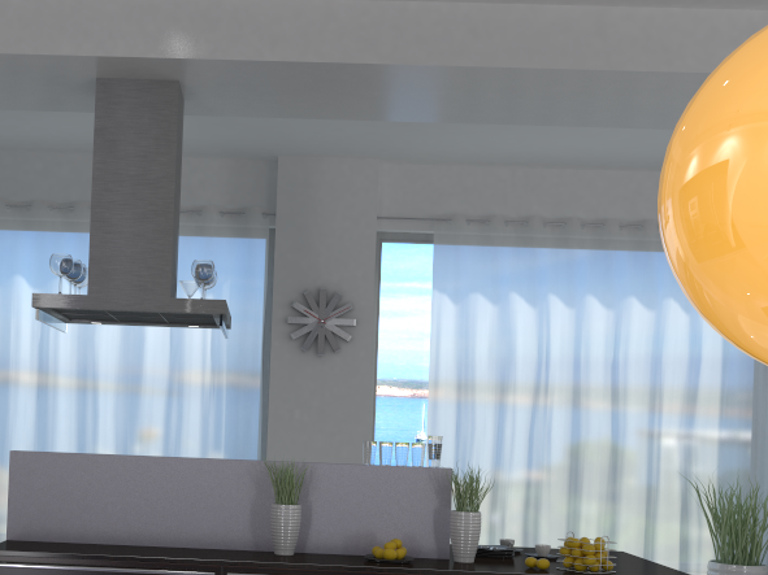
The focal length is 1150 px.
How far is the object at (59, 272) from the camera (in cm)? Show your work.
Edges: (60, 253), (59, 294)
Real span ≈ 21.1 cm
Span in pixels = √((60 - 59)² + (294 - 253)²) = 41 px
Depth = focal length · real span / span in pixels = 1150 · 21.1 / 41 = 591.8 cm
